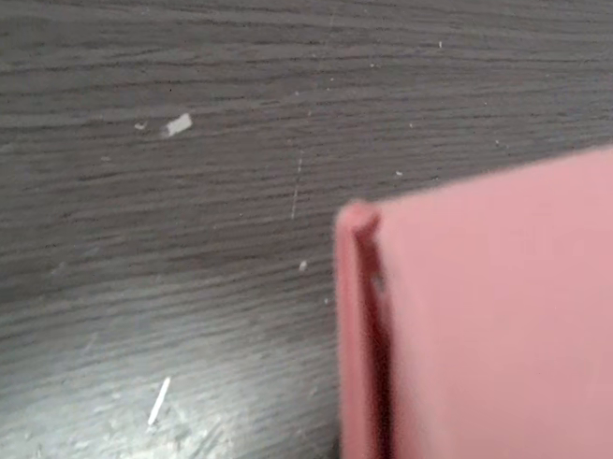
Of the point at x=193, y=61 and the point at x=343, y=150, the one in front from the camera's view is the point at x=193, y=61.
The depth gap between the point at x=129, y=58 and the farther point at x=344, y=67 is 0.026m.
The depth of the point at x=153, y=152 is 0.148m.
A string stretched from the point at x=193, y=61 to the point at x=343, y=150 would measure 0.047m.
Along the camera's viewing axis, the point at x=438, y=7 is 0.180m out.
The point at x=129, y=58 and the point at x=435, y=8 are 0.091m apart.
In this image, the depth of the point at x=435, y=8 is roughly 0.180m.
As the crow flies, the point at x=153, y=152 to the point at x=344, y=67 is 0.055m.
